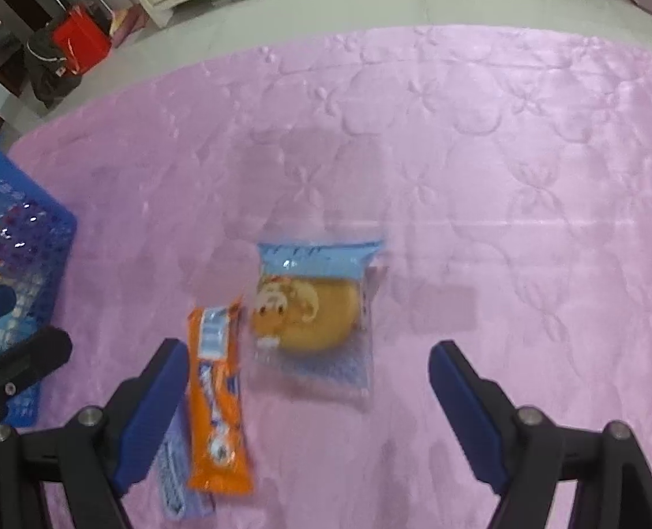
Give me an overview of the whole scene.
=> A few packaged items, including an orange wrapper and a clear packet with a blue top, lie on a pink quilted surface. Black and blue gripper jaws reach in from the bottom, and a blue basket sits at the left edge. Pale floor and a few other items, including something red, are visible in the background.
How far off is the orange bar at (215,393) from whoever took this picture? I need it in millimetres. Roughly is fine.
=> Close to 166 mm.
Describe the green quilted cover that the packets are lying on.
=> The quilted cover is actually pink, with a stitched floral pattern.
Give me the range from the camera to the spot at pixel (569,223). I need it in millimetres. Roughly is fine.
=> Looks like 165 mm.
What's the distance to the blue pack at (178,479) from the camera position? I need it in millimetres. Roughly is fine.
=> It's about 153 mm away.
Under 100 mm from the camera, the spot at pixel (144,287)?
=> no
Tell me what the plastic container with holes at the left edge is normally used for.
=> It is a basket, normally used for holding or carrying items.
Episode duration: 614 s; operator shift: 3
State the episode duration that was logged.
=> 614 s
